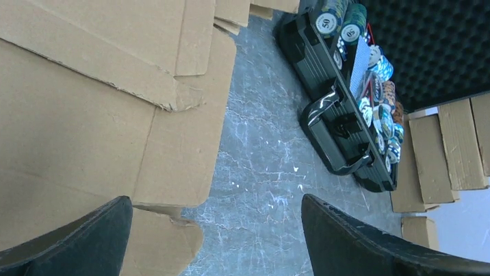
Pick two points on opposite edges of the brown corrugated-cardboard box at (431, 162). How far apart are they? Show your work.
Actual span ≈ 17.6 cm
Edge pixels: (419, 118), (442, 202)
Span in the image = √((442 - 419)² + (202 - 118)²) = 87 px
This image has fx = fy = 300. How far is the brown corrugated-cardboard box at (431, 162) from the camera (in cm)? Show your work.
Distance from the camera = focal length · actual span / span in the image = 300 · 17.6 / 87 = 60.7 cm
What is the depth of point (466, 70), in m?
0.511
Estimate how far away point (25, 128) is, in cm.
16.3
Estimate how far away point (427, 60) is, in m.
0.522
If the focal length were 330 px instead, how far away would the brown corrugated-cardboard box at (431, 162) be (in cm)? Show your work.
Distance from the camera = focal length · actual span / span in the image = 330 · 17.6 / 87 = 66.8 cm
